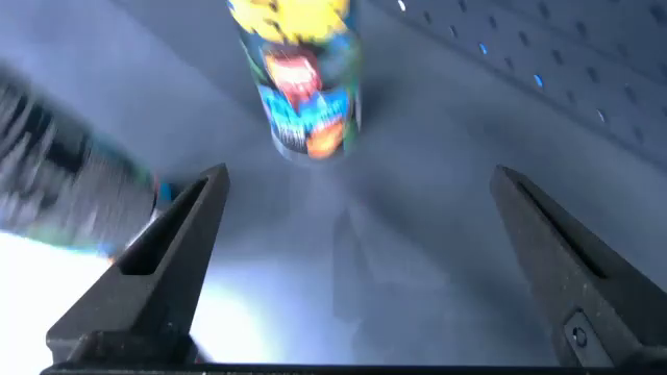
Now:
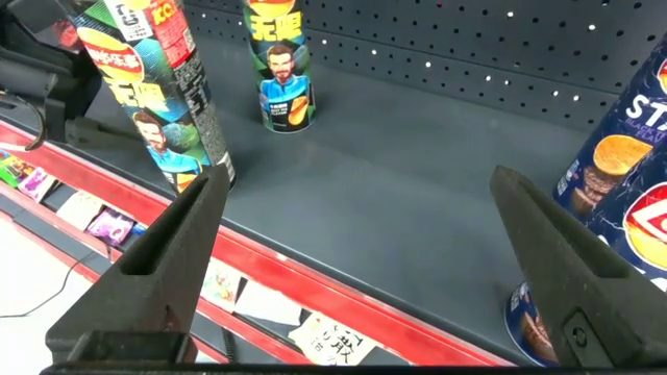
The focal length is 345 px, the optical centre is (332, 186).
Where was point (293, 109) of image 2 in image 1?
[315, 136]
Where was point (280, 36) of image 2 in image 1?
[291, 33]
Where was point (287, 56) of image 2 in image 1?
[303, 70]
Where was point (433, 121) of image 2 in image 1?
[555, 188]
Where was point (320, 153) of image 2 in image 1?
[346, 218]
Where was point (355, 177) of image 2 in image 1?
[393, 288]
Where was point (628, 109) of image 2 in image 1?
out of view
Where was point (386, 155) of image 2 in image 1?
[455, 250]
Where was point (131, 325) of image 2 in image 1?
on the gripper
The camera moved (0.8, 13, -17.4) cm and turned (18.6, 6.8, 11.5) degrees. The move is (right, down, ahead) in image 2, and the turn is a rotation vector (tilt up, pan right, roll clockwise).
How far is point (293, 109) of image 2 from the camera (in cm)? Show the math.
Match in image 1: (315, 136)
Lens distortion: small
Without the rotation = (315, 136) rotated by (-18.6, -6.8, -11.5) degrees = (275, 257)
Shift in y = 257 − 109 = 148 px
Pixels from centre = 257 − 186 = 71 px
Depth = (focal length × move down − pixels from centre × move ahead) ÷ shift = (345 × 13 − 71 × (-17.4)) ÷ 148 = (4485 − (-1235.4)) ÷ 148 = 5720.4 ÷ 148 = 38.7 cm
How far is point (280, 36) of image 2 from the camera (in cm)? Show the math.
Match in image 1: (291, 33)
Lens distortion: small
Without the rotation = (291, 33) rotated by (-18.6, -6.8, -11.5) degrees = (236, 166)
Shift in y = 166 − 36 = 130 px
Pixels from centre = 166 − 186 = -20 px
Depth = (focal length × move down − pixels from centre × move ahead) ÷ shift = (345 × 13 − (-20) × (-17.4)) ÷ 130 = (4485 − 348) ÷ 130 = 4137 ÷ 130 = 31.8 cm
